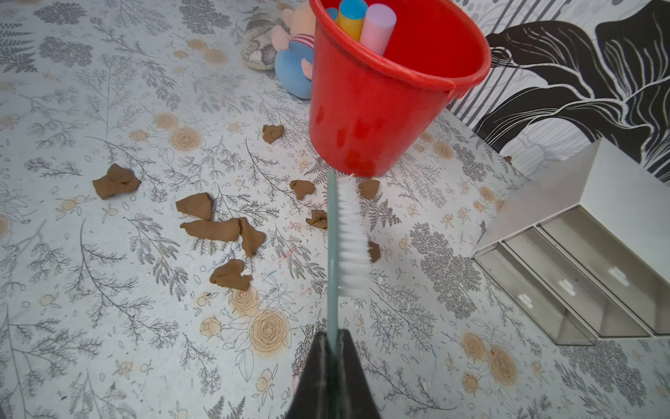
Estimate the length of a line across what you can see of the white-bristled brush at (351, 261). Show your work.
Real span ≈ 2.0 cm
Edge pixels: (328, 261), (370, 261)
Apparent span = 370 − 328 = 42 px
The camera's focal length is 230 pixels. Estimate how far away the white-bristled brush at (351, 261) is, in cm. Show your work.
Distance from the camera = focal length × real span / apparent span = 230 × 2.0 / 42 = 11.0 cm
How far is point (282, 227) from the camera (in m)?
0.304
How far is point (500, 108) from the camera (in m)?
0.485
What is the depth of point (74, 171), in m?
0.272
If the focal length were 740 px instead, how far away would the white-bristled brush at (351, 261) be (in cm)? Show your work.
Distance from the camera = focal length × real span / apparent span = 740 × 2.0 / 42 = 35.2 cm
